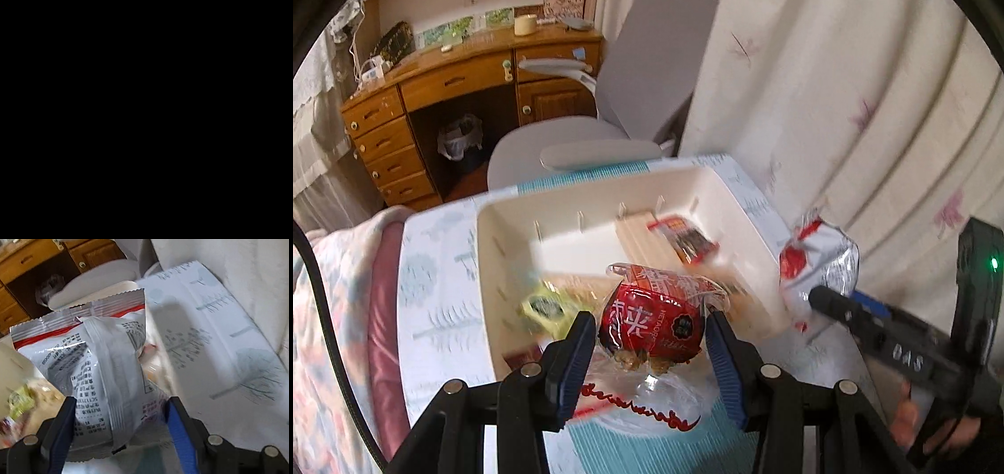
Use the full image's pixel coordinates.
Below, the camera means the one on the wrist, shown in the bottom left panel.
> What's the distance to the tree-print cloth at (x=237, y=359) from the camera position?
I'd say 29 cm.
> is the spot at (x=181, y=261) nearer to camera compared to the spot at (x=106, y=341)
no
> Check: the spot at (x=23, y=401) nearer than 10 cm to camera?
no
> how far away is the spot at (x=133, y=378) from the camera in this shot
Looks like 11 cm.
